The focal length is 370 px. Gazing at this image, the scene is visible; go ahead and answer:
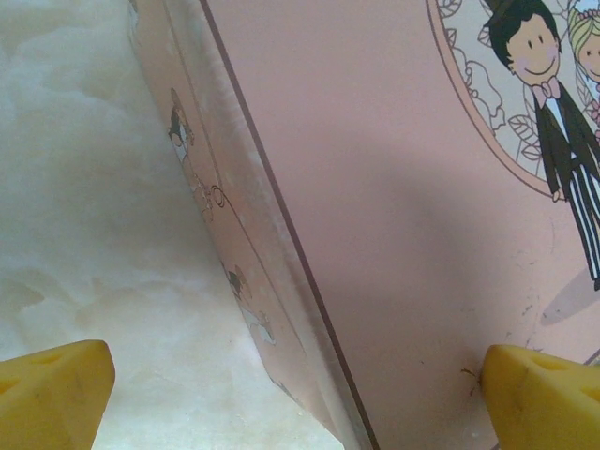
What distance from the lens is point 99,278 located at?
0.14 meters

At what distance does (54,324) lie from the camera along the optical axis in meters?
0.13

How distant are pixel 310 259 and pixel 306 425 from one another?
119 millimetres

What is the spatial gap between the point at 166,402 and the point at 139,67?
135 millimetres

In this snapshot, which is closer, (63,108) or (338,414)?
(338,414)

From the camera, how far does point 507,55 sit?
107 millimetres

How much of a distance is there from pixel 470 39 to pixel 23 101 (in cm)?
15.0

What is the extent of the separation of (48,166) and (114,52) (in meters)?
0.05

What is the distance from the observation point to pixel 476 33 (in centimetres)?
10.2

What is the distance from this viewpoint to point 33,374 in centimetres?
7.2

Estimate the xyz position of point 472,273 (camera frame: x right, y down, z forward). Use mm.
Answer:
(47, 12, 96)

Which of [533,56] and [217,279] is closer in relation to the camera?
[533,56]

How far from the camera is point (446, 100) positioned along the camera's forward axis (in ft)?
0.32

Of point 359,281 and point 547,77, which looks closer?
point 359,281

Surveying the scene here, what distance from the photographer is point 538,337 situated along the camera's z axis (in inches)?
4.06

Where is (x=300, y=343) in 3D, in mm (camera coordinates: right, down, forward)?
(2, 29, 91)

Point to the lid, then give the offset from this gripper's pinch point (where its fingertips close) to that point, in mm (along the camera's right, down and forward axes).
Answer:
(394,235), offset (23, -32, -7)

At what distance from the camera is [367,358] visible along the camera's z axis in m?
0.08
